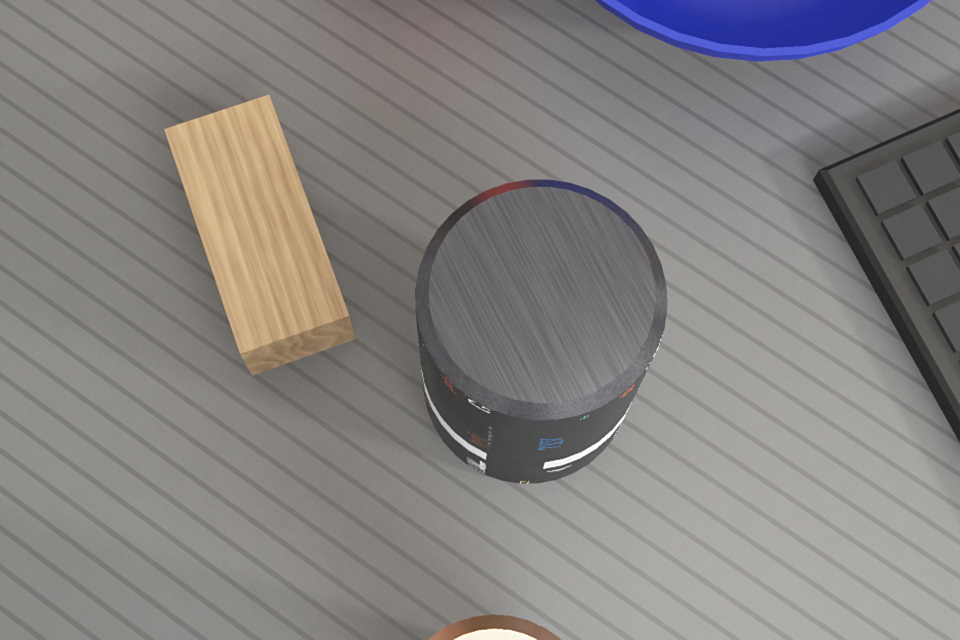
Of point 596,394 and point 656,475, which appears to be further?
point 656,475

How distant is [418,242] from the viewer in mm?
543

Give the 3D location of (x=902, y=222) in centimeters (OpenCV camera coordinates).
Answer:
(15.4, -3.5, 53.0)

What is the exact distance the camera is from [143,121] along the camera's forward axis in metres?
0.556

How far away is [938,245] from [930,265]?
0.010 m

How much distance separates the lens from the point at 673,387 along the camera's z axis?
0.529 metres

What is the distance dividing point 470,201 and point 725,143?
0.159m

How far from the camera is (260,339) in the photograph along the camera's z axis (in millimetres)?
501

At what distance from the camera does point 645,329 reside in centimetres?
42.0

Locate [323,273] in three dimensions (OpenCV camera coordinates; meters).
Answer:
(-0.055, -0.016, 0.508)

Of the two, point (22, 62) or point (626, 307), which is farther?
point (22, 62)

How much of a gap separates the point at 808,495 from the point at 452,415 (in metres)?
0.143

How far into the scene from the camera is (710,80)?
0.564 metres

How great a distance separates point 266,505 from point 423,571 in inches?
2.37

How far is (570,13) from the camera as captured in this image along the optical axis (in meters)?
0.571

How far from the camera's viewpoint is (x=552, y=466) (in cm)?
48.6
